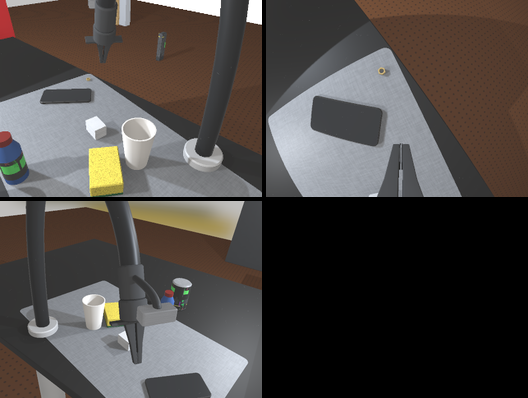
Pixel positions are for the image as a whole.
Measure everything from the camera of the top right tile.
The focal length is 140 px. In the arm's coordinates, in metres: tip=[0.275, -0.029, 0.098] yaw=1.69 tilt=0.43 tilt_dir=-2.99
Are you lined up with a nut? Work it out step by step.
Nut: at (381, 68)
Where the gripper would land: (402, 127)
Gap right in the picture ≈ -0.042 m
Gap up in the picture ≈ 0.111 m
Picture right, in the arm's axes = (cos(yaw), sin(yaw)) = (cos(1.69), sin(1.69)) = (-0.119, 0.993)
Picture up, in the arm's axes = (-sin(yaw), cos(yaw)) = (-0.993, -0.119)
Move = gap right · picture right + gap up · picture up = -0.042 · (-0.119, 0.993) + 0.111 · (-0.993, -0.119) = (-0.105, -0.055) m
New position = tip + move = (0.275, -0.029) + (-0.105, -0.055) = (0.170, -0.084) m
Distance to move = √((-0.105)² + (-0.055)²) = 0.119 m
Lined up (within 0.02 m)? 0.119 ≥ 0.02, so no
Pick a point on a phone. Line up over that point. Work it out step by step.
Phone: at (346, 120)
Where the gripper would land: (402, 127)
Gap right in the picture ≈ -0.109 m
Gap up in the picture ≈ 0.009 m
Picture right, in the arm's axes = (cos(yaw), sin(yaw)) = (cos(1.69), sin(1.69)) = (-0.119, 0.993)
Picture up, in the arm's axes = (-sin(yaw), cos(yaw)) = (-0.993, -0.119)
Move = gap right · picture right + gap up · picture up = -0.109 · (-0.119, 0.993) + 0.009 · (-0.993, -0.119) = (0.004, -0.109) m
New position = tip + move = (0.275, -0.029) + (0.004, -0.109) = (0.279, -0.138) m
Distance to move = √(0.004² + (-0.109)²) = 0.109 m
Lined up already (within 0.02 m)? 0.109 ≥ 0.02, so no
